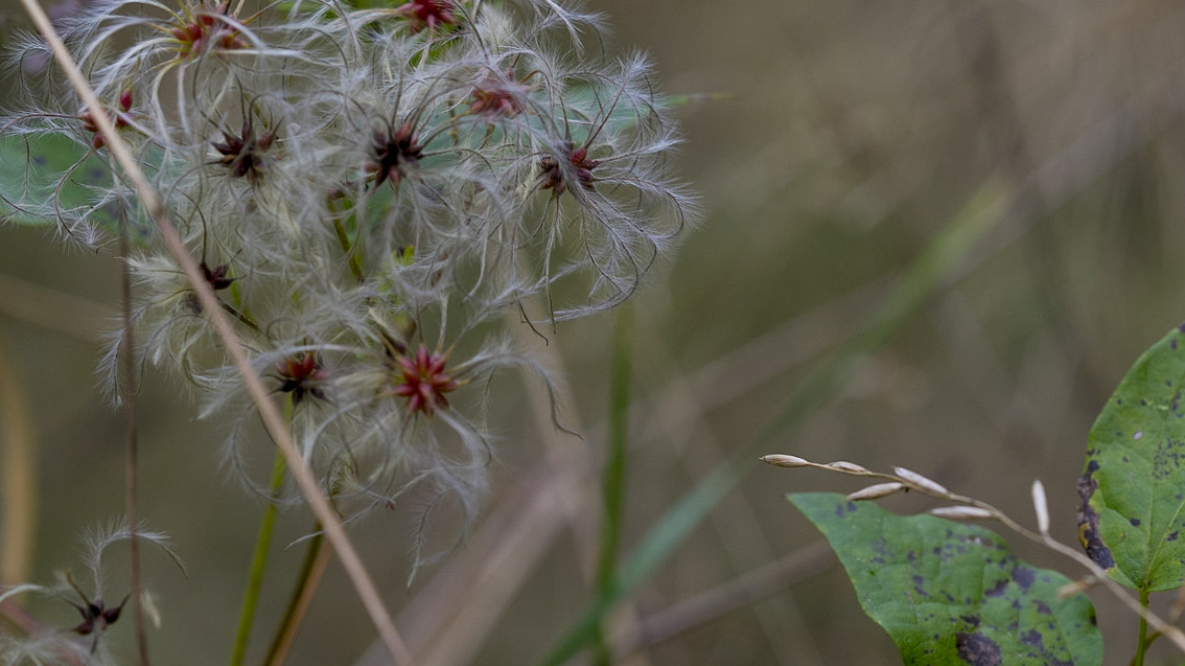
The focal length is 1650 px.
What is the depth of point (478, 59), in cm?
19.2
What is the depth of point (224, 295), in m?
0.194
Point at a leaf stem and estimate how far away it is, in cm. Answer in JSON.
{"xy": [249, 603], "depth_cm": 21.3}
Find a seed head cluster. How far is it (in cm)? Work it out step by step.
Pixel: (355, 177)
Edges: (22, 55), (639, 280)
Apparent size = √((639 − 22)² + (280 − 55)²) = 657 px
Actual size ≈ 7.8 cm
Distance = focal length × actual size ÷ apparent size = 1650 × 7.8 ÷ 657 = 19.6 cm
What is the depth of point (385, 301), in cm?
19.1
